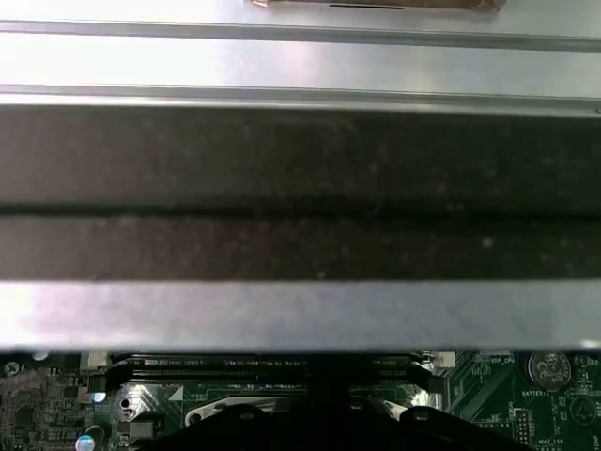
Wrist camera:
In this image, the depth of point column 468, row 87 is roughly 22 centimeters.
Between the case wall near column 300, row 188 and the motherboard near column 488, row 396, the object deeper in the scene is the motherboard.
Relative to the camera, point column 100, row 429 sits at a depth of 16 centimeters.
